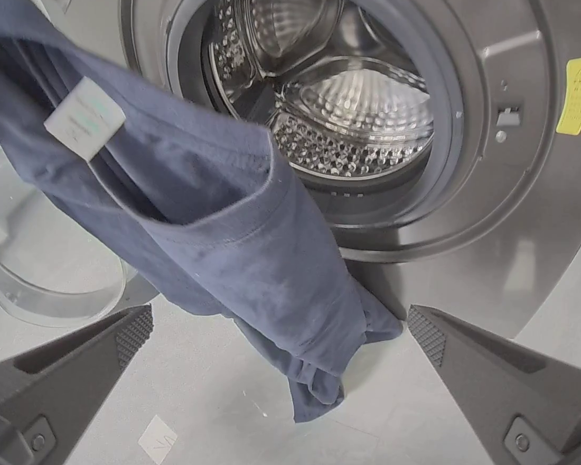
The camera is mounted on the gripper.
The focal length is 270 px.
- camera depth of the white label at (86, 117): 107 mm.
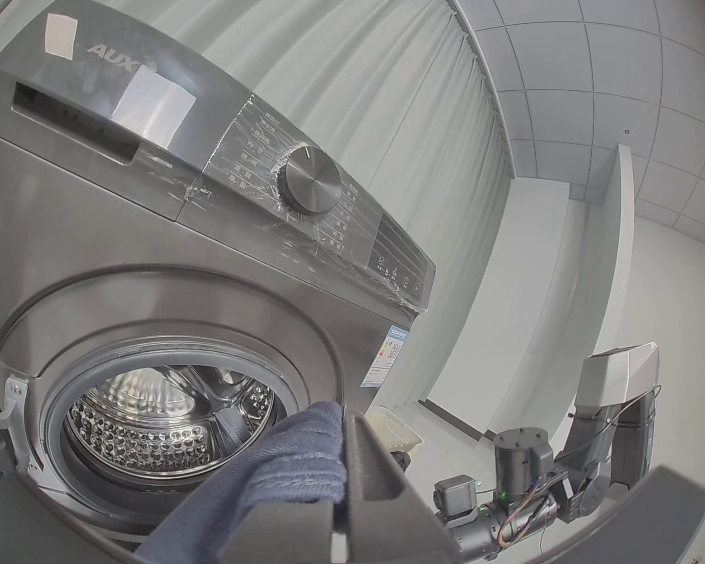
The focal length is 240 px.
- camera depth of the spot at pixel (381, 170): 983 mm.
